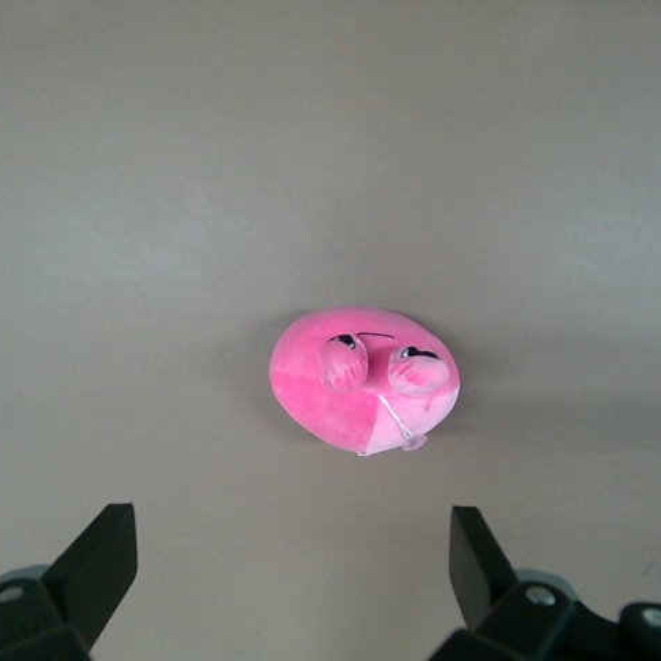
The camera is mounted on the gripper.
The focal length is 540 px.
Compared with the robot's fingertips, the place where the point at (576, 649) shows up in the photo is lower.
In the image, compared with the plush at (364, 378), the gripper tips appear lower.
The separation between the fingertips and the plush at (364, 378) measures 0.28 m.
